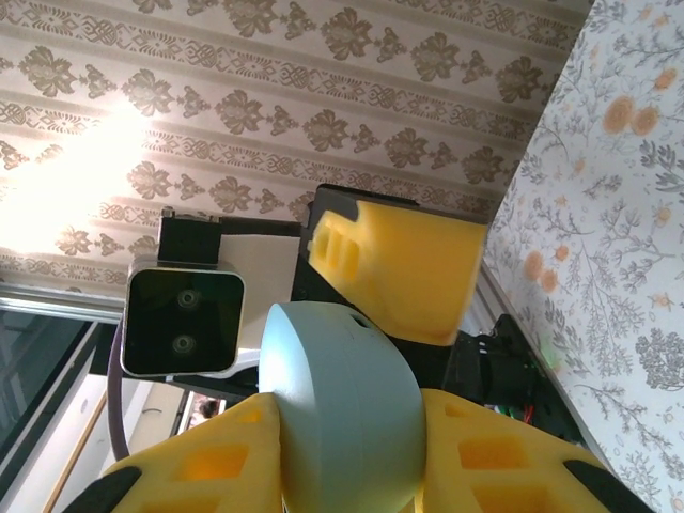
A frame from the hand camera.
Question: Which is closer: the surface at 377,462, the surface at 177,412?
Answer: the surface at 377,462

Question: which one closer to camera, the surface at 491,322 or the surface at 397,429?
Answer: the surface at 397,429

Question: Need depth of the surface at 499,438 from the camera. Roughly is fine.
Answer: roughly 0.07 m

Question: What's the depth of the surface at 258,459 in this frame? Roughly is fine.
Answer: roughly 0.07 m

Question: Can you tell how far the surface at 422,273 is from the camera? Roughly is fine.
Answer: roughly 0.10 m

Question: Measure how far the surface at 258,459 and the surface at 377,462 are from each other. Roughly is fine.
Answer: roughly 0.02 m

